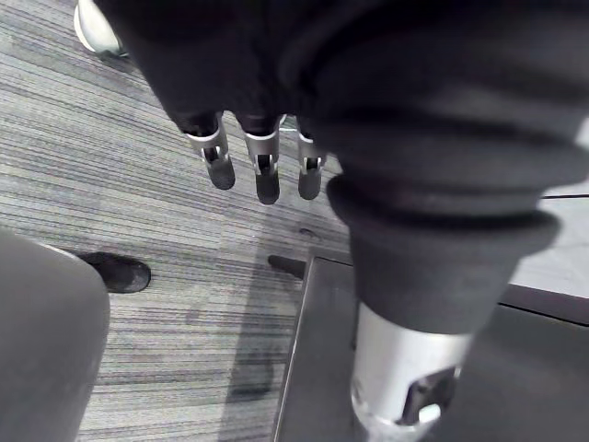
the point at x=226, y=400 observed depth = 23.3 in
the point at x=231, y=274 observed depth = 22.9 in
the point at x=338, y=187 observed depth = 2.4 in
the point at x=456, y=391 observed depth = 8.1 in
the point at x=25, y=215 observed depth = 17.5 in
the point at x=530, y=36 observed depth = 1.4 in
